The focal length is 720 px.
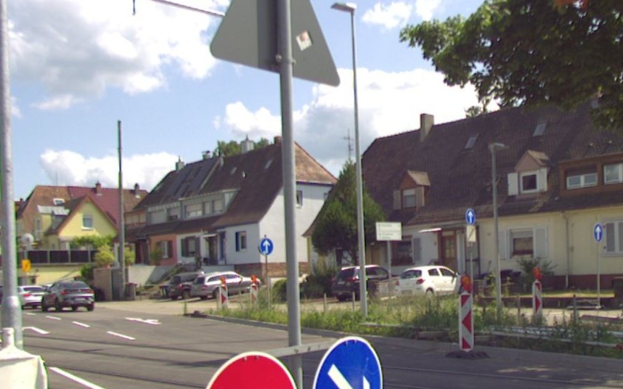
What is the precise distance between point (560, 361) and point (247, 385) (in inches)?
203

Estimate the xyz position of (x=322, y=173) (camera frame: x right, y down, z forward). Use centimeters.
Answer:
(82, -140, 5275)

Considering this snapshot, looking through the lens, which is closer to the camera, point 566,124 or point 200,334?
point 200,334

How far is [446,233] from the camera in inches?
1421

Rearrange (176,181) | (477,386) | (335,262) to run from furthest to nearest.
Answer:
1. (176,181)
2. (335,262)
3. (477,386)

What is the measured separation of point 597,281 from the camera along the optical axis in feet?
96.0

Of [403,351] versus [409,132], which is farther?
[409,132]

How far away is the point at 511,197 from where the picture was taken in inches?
1327

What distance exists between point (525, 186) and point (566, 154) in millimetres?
2339

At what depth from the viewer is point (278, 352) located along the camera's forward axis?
14.7 m

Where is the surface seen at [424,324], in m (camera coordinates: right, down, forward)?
(2.50, 2.77, 15.68)

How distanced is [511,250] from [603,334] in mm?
21401

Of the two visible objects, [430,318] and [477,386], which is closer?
[477,386]

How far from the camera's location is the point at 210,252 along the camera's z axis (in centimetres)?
5348

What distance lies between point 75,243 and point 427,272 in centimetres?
4774

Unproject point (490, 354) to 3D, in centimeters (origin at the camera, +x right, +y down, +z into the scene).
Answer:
(329, 284, 1288)

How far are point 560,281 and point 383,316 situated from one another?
48.2 ft

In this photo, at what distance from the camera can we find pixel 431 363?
12.6 m

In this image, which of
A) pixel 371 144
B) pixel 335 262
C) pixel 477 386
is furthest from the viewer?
pixel 371 144

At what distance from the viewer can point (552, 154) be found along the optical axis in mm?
33904

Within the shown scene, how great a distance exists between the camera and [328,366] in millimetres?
12028

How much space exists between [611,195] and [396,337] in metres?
16.9

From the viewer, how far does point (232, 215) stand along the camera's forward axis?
171ft
